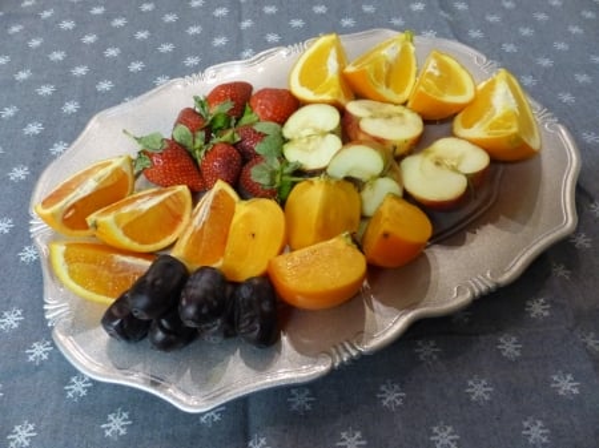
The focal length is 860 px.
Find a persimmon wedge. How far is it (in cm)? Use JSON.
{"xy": [318, 274], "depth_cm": 55.9}
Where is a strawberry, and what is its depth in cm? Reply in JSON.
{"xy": [167, 162], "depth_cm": 64.2}
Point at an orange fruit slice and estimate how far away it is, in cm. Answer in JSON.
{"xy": [96, 269], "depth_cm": 59.9}
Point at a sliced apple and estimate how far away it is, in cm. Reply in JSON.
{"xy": [443, 172], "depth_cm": 62.6}
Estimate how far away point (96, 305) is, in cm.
59.3
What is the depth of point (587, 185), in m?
0.680
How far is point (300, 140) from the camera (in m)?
0.652
